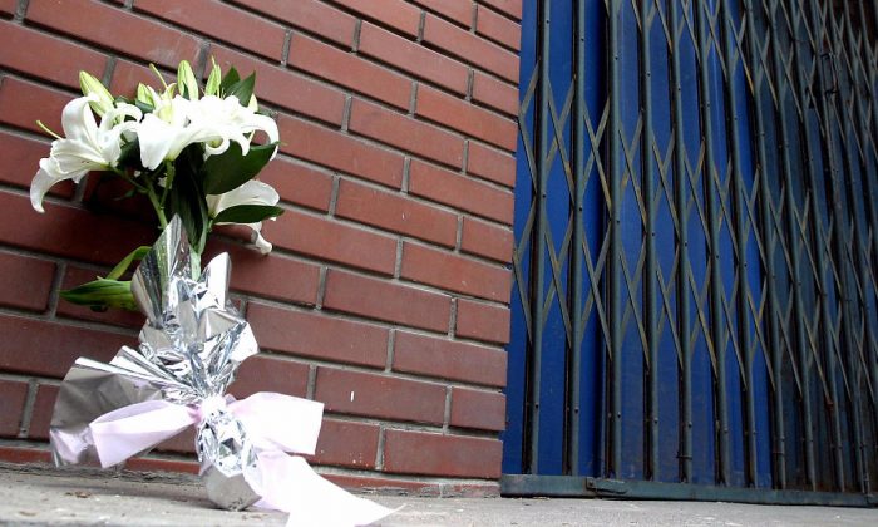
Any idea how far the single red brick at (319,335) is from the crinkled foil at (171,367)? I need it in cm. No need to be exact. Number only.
37
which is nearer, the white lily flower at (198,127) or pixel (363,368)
white lily flower at (198,127)
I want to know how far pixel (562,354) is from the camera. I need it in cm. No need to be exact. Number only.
189
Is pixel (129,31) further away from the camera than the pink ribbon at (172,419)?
yes
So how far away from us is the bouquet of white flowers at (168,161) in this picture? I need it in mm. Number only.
1183
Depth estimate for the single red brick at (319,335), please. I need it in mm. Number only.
1444
